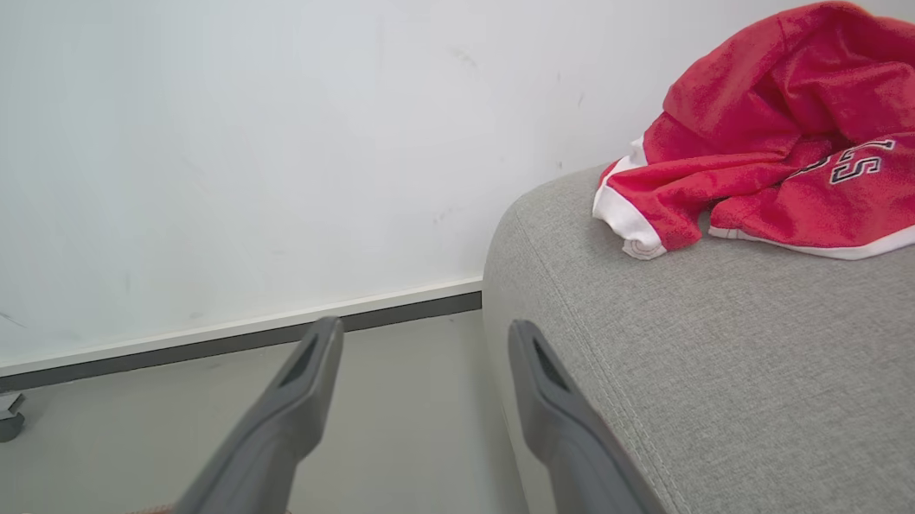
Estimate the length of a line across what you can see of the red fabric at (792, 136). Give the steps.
Actual size ≈ 12.8 cm
Opposite edges: (790, 10), (794, 244)
Size in the image = √((794 − 790)² + (244 − 10)²) = 234 px
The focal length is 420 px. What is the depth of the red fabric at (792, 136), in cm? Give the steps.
Distance = focal length × actual size / size in the image = 420 × 12.8 / 234 = 23.0 cm
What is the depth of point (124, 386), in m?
0.811
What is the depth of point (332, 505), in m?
0.553
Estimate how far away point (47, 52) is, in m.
0.520
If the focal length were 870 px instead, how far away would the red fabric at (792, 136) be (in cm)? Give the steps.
Distance = focal length × actual size / size in the image = 870 × 12.8 / 234 = 47.6 cm
